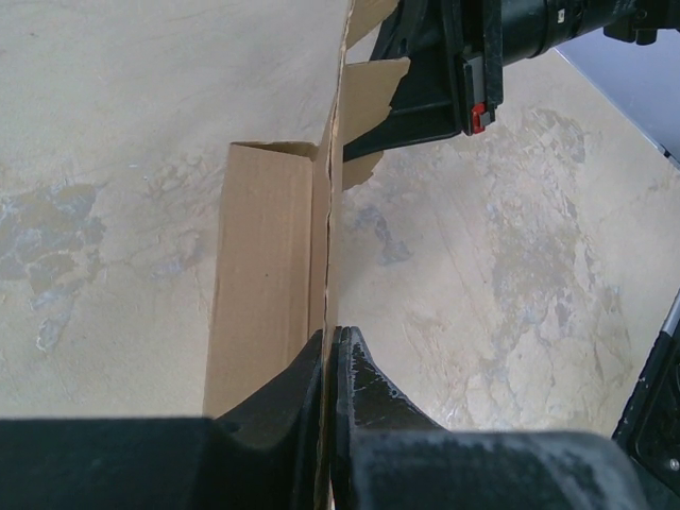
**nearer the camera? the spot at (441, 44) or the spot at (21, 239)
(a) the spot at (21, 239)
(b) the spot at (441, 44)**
b

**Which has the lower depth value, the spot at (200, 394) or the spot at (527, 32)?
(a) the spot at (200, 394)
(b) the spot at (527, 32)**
b

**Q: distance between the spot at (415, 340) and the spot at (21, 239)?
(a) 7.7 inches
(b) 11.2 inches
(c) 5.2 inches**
b

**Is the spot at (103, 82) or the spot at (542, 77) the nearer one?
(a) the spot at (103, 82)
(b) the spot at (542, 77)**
a

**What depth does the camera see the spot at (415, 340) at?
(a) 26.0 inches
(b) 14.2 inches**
b

